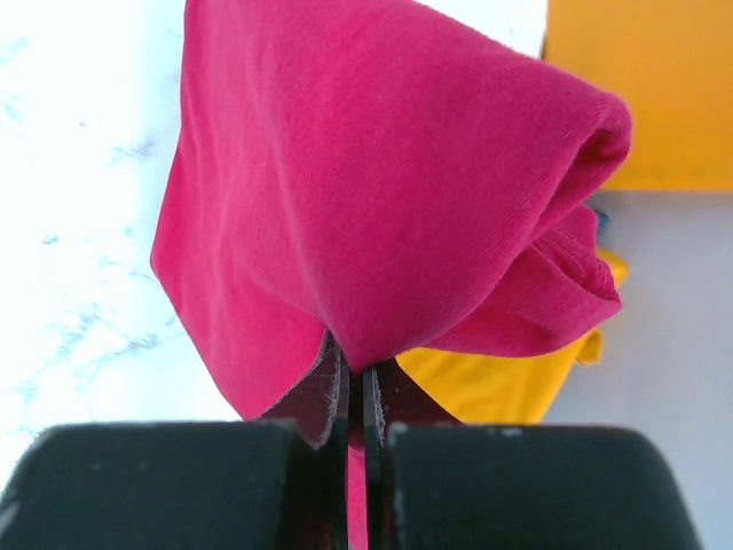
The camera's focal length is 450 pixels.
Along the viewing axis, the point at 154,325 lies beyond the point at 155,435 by 30 centimetres.
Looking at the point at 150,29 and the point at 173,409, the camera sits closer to the point at 150,29.
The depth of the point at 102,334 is 33 centimetres.
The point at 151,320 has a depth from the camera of 34 centimetres.
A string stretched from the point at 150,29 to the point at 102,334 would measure 22 centimetres.
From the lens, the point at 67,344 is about 32 centimetres away.
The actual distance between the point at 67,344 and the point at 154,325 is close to 6 centimetres.
